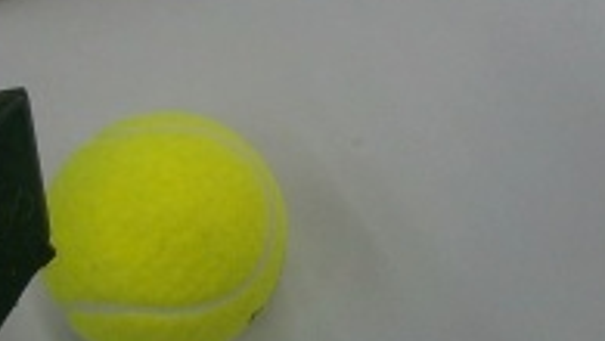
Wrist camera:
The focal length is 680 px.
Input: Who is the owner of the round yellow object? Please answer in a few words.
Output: Cannot be determined from the photo
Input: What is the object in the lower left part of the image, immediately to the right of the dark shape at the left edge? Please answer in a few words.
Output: A yellow tennis ball
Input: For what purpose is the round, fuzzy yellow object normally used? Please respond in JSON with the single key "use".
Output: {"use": "playing tennis"}
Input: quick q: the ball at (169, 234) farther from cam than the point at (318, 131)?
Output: No.
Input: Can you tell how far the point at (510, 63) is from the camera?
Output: Around 25.8 centimetres.
